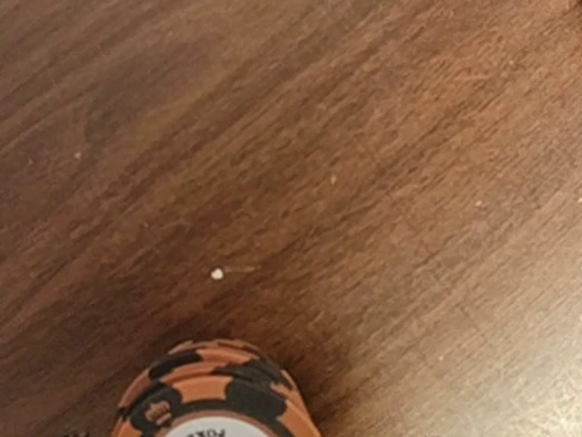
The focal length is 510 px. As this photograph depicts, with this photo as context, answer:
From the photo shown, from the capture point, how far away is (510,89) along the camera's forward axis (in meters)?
0.134

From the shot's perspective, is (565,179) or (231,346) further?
(565,179)

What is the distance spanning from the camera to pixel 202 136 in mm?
130

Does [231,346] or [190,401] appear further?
[231,346]

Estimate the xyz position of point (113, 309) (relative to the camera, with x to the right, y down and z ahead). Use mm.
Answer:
(-45, 24, 125)

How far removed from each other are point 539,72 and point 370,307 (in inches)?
3.29

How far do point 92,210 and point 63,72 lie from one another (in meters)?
0.041

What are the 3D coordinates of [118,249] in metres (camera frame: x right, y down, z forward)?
(-0.044, 0.008, 0.127)

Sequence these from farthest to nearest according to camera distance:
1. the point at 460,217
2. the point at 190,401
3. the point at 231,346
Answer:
the point at 460,217
the point at 231,346
the point at 190,401

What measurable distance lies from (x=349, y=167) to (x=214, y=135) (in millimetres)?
36

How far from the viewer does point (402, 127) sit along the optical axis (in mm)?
132

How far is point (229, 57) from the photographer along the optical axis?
13.3cm

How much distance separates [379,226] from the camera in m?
0.129

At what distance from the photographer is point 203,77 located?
0.132 metres

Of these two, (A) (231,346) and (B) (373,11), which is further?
(B) (373,11)

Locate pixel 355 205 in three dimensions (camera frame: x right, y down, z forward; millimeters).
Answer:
(16, -3, 129)

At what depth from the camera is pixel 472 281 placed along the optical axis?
0.420 ft

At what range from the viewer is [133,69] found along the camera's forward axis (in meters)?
0.132

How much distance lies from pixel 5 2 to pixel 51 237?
78 mm

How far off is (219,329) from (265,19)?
0.275ft

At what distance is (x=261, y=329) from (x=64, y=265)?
0.054 m

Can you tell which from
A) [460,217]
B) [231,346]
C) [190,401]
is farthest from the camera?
[460,217]

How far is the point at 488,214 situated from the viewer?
0.130m
